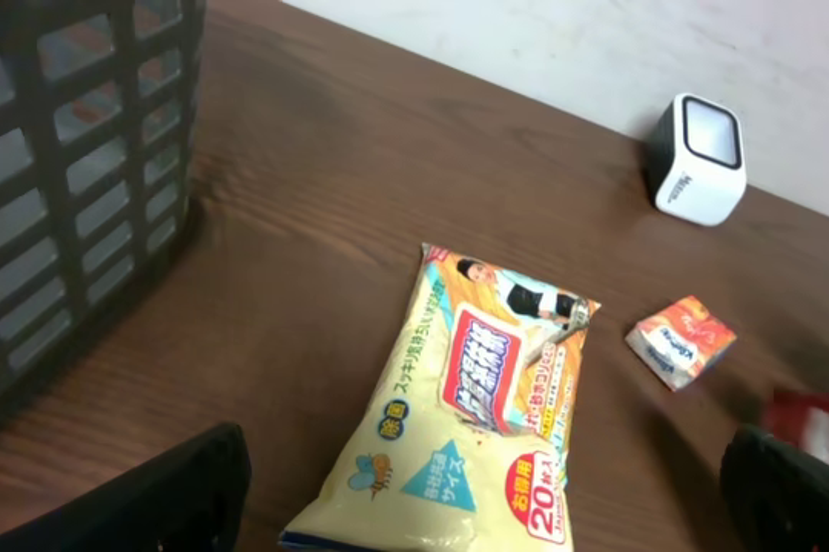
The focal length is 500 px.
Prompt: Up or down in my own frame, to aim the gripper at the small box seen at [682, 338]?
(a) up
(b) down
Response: b

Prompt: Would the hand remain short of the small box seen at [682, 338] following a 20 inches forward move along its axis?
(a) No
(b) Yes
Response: a

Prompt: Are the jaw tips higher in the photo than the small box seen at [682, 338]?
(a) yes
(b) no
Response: b

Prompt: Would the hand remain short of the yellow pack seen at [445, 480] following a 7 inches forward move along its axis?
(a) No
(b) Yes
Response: a

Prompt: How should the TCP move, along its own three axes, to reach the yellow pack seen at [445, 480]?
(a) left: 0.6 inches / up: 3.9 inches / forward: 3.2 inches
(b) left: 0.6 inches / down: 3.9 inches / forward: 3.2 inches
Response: b

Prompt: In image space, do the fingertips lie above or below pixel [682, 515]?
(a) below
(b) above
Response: b

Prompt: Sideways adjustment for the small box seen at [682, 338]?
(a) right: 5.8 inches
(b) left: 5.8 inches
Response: a

